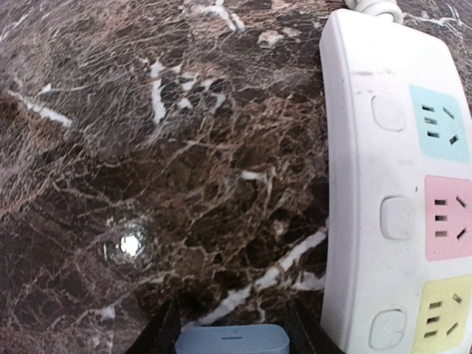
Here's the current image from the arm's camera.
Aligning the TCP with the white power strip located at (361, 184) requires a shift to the right.
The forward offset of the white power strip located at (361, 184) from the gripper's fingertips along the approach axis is one centimetre.
